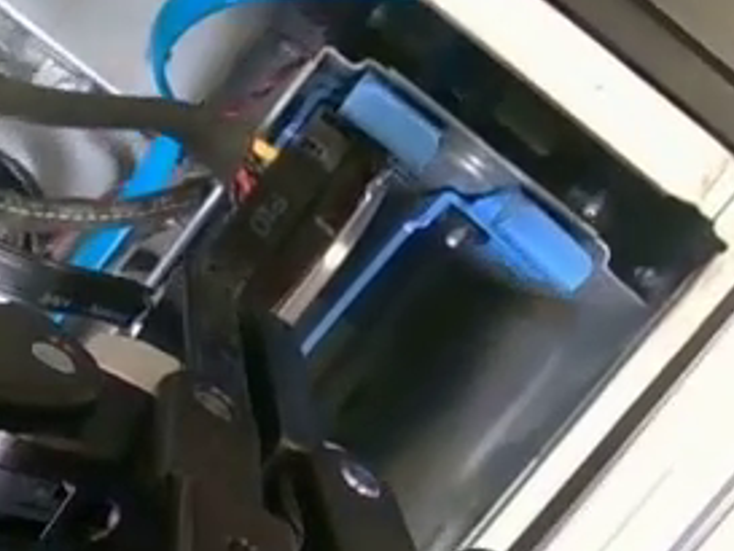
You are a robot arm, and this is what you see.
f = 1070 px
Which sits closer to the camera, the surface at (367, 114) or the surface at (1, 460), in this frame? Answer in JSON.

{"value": "surface at (1, 460)"}

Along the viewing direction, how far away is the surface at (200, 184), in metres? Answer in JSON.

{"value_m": 0.183}

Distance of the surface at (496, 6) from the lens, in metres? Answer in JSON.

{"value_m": 0.166}

